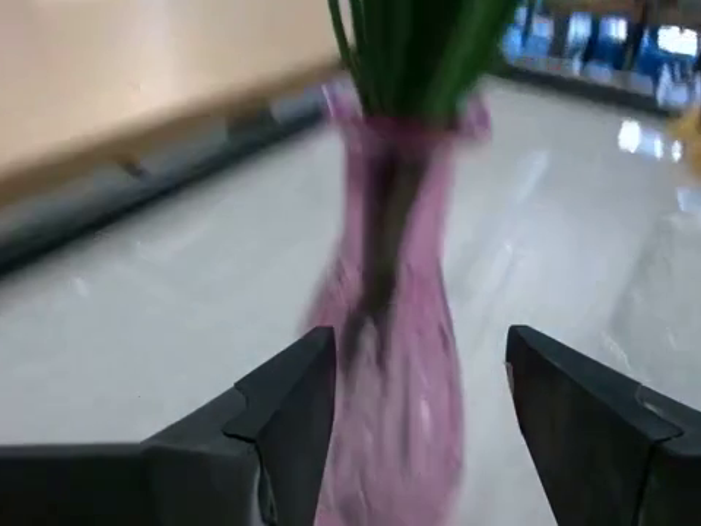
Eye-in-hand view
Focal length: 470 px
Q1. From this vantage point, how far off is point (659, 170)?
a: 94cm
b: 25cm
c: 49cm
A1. c

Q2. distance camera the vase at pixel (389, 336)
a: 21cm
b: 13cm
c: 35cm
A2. b

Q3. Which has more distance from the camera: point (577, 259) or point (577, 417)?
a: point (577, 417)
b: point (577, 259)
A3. b

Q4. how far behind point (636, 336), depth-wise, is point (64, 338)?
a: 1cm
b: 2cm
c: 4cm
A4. c

